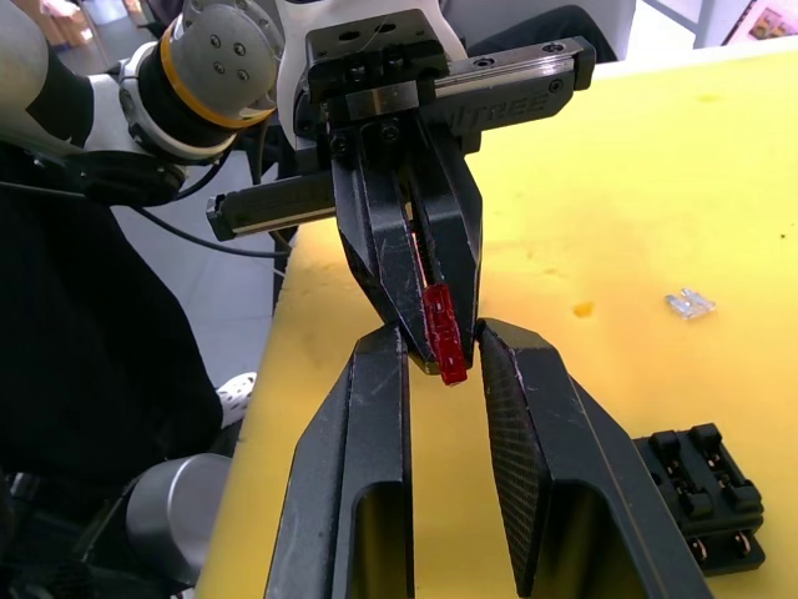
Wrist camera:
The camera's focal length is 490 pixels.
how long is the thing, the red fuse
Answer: About 0.019 meters
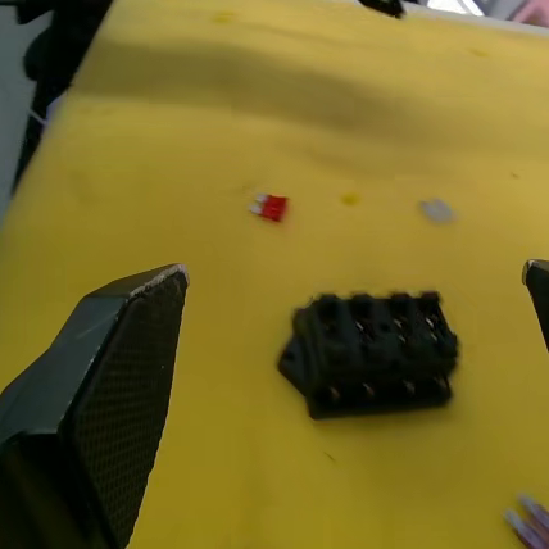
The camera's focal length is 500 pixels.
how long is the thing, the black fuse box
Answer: About 0.074 meters
